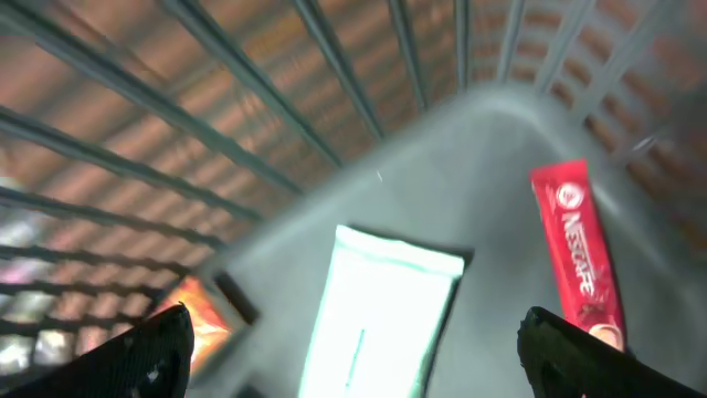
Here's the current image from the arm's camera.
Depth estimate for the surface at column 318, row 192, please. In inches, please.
11.5 in

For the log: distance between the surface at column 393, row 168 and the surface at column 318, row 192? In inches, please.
2.5 in

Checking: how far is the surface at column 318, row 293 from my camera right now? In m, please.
0.278 m

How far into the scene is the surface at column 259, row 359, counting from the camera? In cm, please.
27.6 cm

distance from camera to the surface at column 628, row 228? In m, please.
0.227 m

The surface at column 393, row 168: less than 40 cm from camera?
yes

